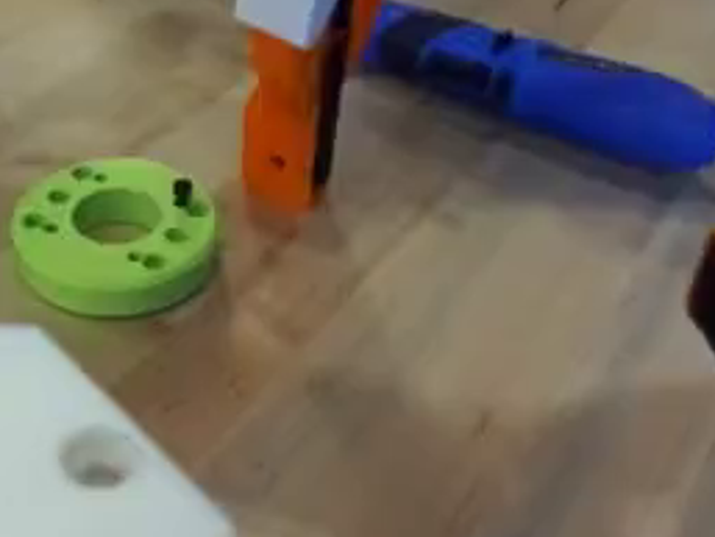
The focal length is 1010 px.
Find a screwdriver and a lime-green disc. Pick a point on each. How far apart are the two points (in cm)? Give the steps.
Screwdriver: pixel (574, 95), depth ≈ 50.0 cm
Lime-green disc: pixel (115, 221), depth ≈ 45.2 cm
Gap in the image plane ≈ 23.0 cm
Depth gap = 50.0 - 45.2 = 4.8 cm
Distance = √(gap in the image plane² + depth gap²) = √(23.0² + 4.8²) = 23.5 cm
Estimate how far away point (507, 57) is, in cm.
51.9
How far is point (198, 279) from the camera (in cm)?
41.8
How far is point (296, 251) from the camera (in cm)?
44.7
